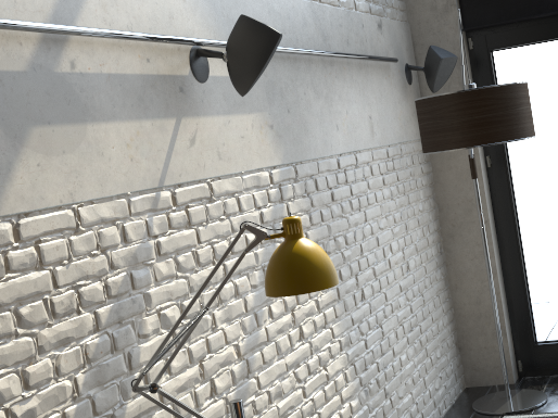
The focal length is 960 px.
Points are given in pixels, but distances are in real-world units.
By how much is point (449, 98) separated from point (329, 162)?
716 millimetres

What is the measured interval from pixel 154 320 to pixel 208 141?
0.79 meters

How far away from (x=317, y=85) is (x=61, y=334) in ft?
7.61

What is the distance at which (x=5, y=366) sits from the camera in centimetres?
257

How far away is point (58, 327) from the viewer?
2.77 m

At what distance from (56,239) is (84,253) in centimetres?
12

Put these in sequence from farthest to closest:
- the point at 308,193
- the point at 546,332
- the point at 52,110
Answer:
1. the point at 546,332
2. the point at 308,193
3. the point at 52,110

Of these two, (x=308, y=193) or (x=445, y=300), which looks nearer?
(x=308, y=193)

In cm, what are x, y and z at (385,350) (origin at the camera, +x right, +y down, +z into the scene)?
(57, 76, 516)

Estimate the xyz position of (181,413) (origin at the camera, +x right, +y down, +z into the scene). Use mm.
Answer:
(-317, 675, 3273)

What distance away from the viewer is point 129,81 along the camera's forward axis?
323 cm

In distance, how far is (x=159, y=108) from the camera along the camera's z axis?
3.37m

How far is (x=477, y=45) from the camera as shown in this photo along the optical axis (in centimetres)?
633

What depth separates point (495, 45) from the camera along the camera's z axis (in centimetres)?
629

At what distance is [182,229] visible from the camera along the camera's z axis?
3438mm

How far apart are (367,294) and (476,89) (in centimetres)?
128

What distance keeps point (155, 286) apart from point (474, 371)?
3773 millimetres

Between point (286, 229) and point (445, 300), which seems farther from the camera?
point (445, 300)

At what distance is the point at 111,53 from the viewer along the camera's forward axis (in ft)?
10.3

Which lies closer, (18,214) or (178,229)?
(18,214)

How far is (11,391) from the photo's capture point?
2.57 m

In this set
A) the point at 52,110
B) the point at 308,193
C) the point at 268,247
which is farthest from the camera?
the point at 308,193

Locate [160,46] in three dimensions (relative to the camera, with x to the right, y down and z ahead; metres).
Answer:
(-0.42, -0.57, 3.43)
